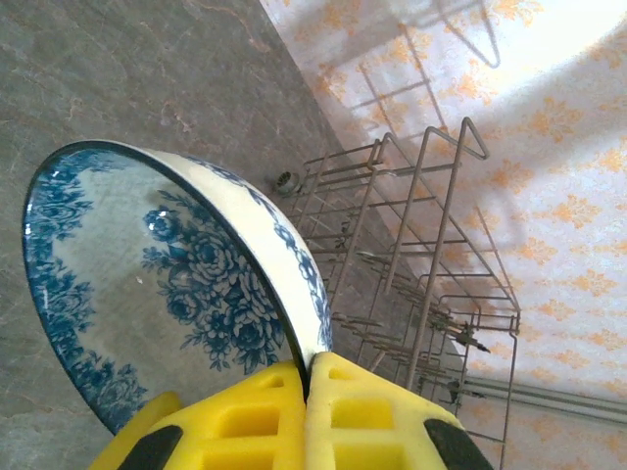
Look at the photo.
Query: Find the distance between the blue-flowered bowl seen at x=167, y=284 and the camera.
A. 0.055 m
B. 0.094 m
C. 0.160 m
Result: C
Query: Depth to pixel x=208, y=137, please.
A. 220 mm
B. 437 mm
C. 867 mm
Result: B
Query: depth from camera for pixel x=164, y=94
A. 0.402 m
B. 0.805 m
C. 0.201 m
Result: A
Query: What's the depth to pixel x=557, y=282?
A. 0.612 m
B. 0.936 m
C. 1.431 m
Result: A
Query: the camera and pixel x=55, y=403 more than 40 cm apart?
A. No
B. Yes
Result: A
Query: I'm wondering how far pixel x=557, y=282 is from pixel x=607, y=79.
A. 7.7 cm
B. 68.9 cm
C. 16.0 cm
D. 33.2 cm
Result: D
